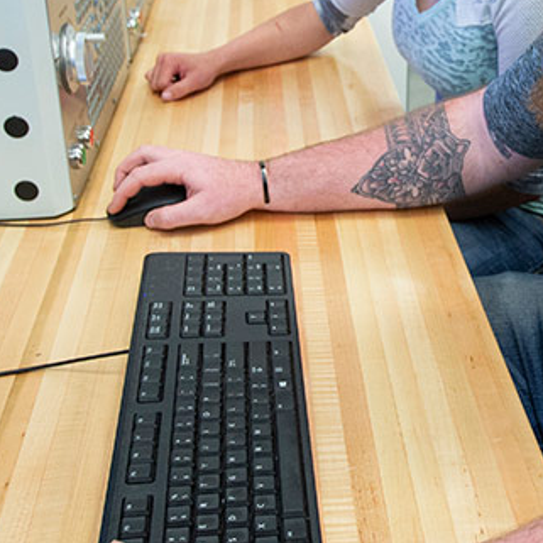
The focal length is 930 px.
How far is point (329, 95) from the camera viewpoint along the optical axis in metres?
1.38

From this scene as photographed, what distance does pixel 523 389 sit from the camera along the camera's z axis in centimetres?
105

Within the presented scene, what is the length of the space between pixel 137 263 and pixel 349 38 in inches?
32.7

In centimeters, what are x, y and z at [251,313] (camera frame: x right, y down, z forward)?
(-2, 4, 82)

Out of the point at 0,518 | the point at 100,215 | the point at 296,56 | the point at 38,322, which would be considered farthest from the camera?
the point at 296,56

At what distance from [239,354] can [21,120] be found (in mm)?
373

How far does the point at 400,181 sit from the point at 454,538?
497 millimetres

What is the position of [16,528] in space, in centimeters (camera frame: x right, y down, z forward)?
(-17, 17, 65)

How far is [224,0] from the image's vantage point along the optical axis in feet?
5.85

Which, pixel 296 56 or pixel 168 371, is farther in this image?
pixel 296 56

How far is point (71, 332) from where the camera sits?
843mm

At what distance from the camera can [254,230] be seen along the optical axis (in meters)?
1.01

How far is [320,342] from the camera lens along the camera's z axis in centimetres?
83

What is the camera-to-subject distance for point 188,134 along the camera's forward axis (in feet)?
4.10

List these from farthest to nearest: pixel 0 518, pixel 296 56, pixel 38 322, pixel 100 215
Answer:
pixel 296 56 > pixel 100 215 > pixel 38 322 > pixel 0 518

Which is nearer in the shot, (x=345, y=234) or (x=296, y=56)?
(x=345, y=234)

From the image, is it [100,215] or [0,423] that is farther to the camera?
[100,215]

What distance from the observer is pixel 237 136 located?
1.24 metres

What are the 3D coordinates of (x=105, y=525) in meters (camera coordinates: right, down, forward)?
(-0.11, 0.16, 0.61)

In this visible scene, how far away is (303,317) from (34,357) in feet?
0.79

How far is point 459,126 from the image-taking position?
108 cm

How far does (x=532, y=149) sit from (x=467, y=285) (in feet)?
0.76

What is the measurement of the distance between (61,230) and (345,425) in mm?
423
